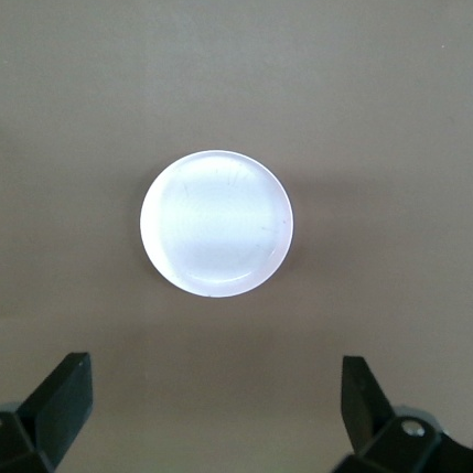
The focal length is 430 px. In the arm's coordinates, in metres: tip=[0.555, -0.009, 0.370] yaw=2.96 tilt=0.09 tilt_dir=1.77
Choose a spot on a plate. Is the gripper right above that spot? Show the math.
Plate: at (217, 211)
Spot straight below the gripper: (226, 199)
Offset right in the image ≈ -0.011 m
Offset up in the image ≈ -0.015 m
Image right, in the arm's axes = (cos(yaw), sin(yaw)) = (cos(2.96), sin(2.96)) = (-0.984, 0.181)
Image up, in the arm's axes = (-sin(yaw), cos(yaw)) = (-0.181, -0.984)
Move = offset right × image right + offset up × image up = -0.011 × (-0.984, 0.181) + (-0.015) × (-0.181, -0.984) = (0.014, 0.013) m
New position = tip + move = (0.555, -0.009) + (0.014, 0.013) = (0.569, 0.004) m
Distance to move = √(0.014² + 0.013²) = 0.019 m
Lined up (within 0.02 m)? 0.019 < 0.02, so yes
